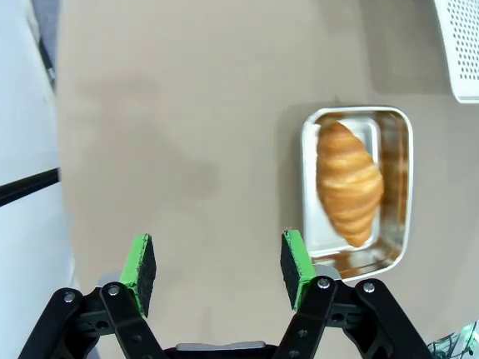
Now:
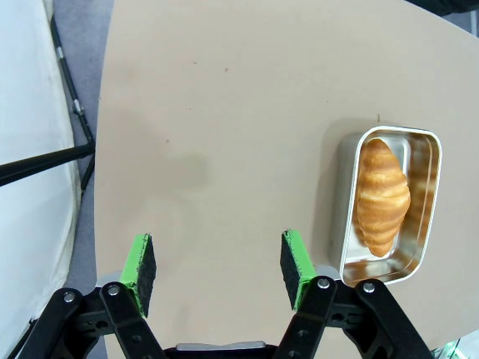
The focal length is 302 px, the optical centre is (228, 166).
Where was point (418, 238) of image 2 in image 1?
[398, 224]
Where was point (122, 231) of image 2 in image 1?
[90, 239]
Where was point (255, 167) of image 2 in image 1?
[208, 166]
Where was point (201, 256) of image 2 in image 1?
[167, 259]
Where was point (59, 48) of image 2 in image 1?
[50, 69]
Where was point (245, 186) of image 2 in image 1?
[200, 185]
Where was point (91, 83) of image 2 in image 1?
hidden
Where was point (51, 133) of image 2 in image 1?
[49, 153]
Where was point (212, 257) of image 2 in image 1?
[179, 259]
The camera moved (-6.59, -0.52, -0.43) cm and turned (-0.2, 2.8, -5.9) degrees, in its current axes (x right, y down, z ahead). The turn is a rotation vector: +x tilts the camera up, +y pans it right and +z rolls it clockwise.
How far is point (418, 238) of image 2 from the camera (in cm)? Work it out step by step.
In image 1: (398, 224)
Lens distortion: too large to triangulate
Depth by eye ≈ 32.7 cm
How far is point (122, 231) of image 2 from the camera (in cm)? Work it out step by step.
In image 1: (90, 239)
Lens distortion: too large to triangulate
Depth by eye ≈ 32.0 cm
